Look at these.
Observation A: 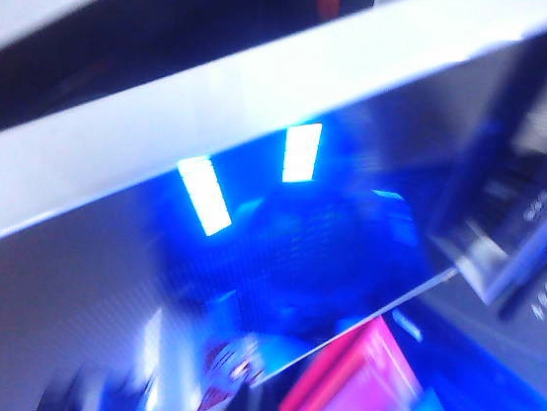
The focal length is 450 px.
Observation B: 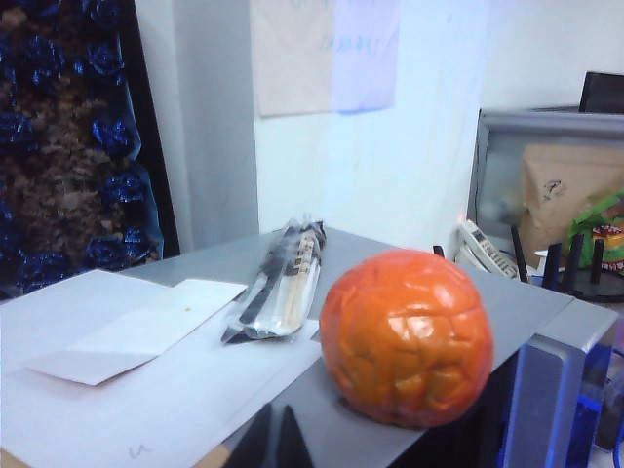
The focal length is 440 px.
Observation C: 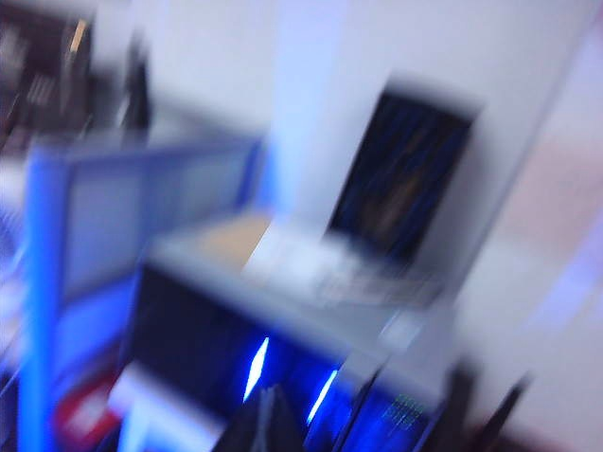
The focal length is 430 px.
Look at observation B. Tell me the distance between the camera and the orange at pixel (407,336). 6.6 inches
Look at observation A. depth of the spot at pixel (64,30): 6.2 inches
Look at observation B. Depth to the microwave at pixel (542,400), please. 10.9 inches
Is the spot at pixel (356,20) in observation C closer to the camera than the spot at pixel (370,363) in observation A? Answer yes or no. no
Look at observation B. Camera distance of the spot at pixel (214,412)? 8.0 inches
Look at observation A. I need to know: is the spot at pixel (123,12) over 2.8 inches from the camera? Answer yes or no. yes
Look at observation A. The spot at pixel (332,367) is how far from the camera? 22.2 inches
